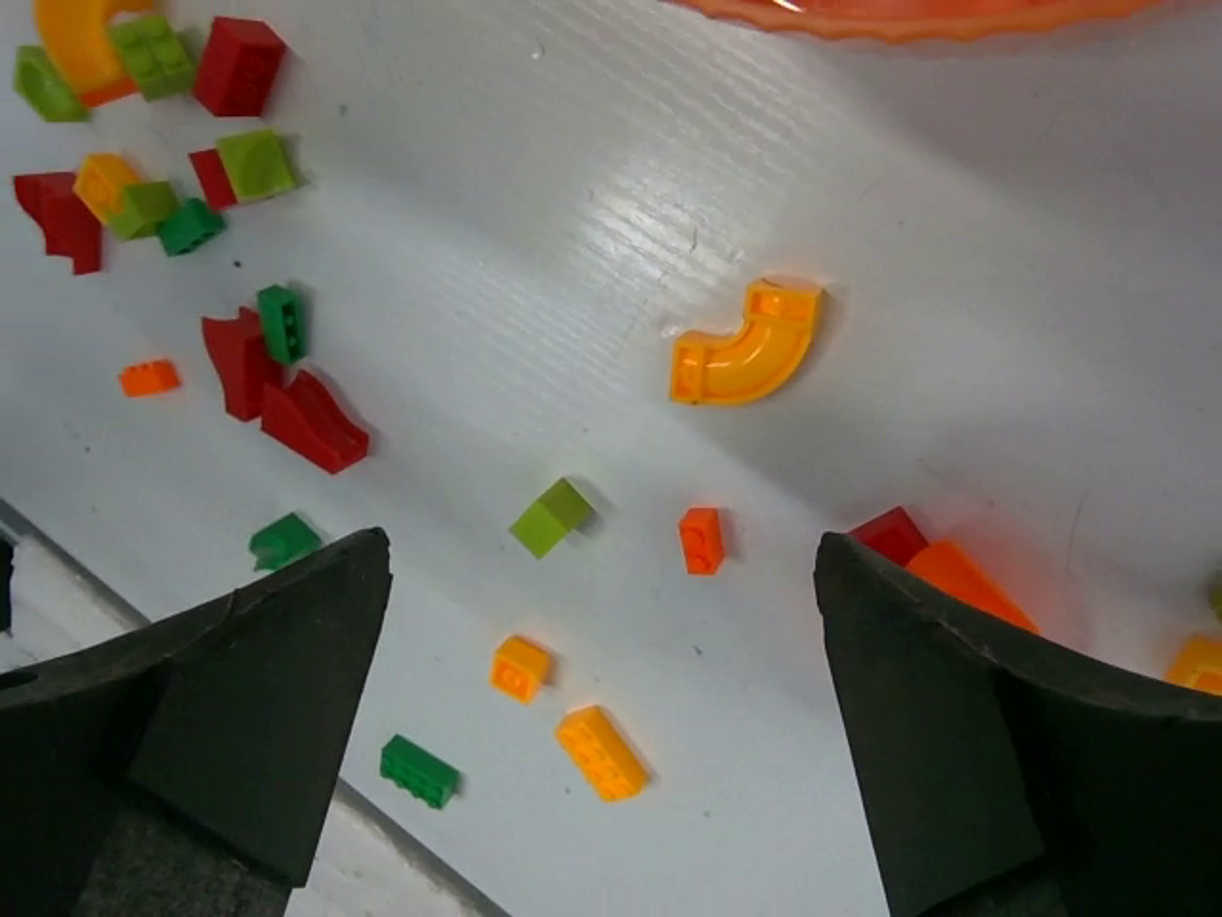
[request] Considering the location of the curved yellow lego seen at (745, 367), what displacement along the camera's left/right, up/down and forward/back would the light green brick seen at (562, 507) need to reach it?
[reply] 4.7 cm to the right, 3.6 cm up and 3.7 cm back
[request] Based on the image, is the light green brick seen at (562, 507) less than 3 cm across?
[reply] Yes
